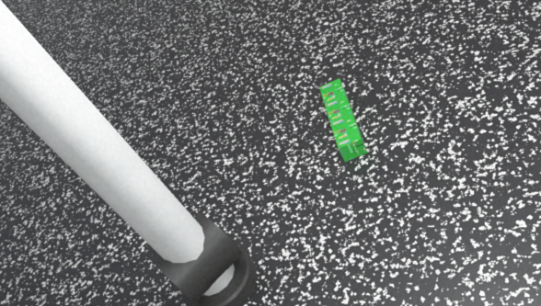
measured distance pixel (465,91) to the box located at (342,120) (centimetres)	23.3
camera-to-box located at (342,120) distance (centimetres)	109.7
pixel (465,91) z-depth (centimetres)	106.7
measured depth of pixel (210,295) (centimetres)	95.7
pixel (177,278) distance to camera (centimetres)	88.9
